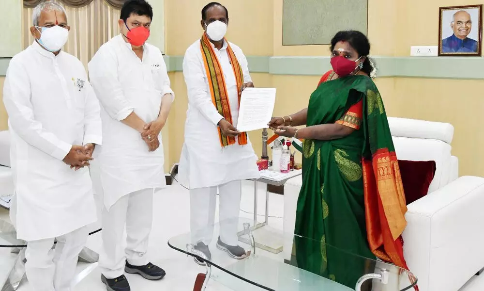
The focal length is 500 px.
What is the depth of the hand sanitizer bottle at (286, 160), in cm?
356.4
